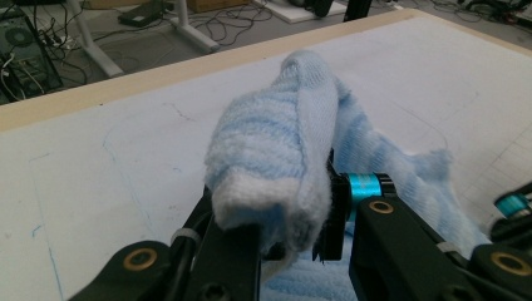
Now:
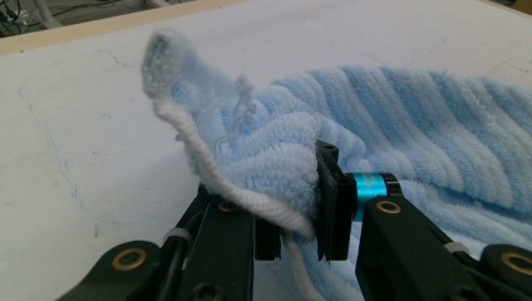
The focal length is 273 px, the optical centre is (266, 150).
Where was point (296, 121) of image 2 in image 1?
hidden
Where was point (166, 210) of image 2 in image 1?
hidden
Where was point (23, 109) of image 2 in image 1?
[108, 162]
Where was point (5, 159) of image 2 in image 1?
[99, 211]
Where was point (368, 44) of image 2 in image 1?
[404, 97]
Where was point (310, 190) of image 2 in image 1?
hidden
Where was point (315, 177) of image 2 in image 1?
hidden
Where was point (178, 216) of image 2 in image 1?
hidden
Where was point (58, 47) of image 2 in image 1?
[130, 99]
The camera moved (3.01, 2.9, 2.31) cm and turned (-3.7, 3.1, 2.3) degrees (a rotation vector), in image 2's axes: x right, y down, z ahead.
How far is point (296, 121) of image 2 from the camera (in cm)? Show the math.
In image 1: hidden, so can't triangulate
Depth by eye ~ 10.2 cm
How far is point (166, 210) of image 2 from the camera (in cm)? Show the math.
In image 1: hidden, so can't triangulate
Depth by eye ~ 14.7 cm
